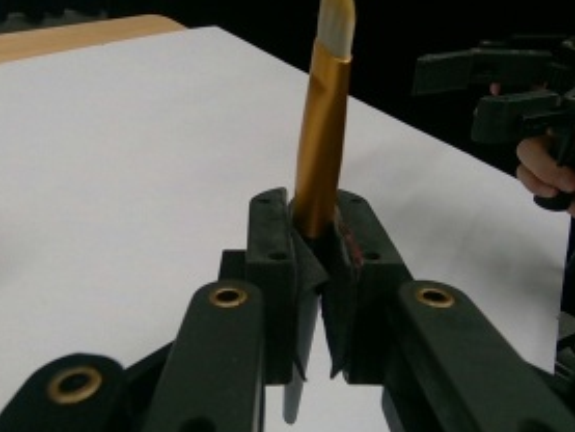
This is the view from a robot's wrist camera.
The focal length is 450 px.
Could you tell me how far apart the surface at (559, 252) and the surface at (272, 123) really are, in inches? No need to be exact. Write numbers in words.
eleven inches
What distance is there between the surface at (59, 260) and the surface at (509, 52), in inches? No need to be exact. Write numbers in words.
twelve inches
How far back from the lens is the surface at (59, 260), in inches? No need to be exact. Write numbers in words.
ten inches
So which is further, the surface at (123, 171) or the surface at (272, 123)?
the surface at (272, 123)
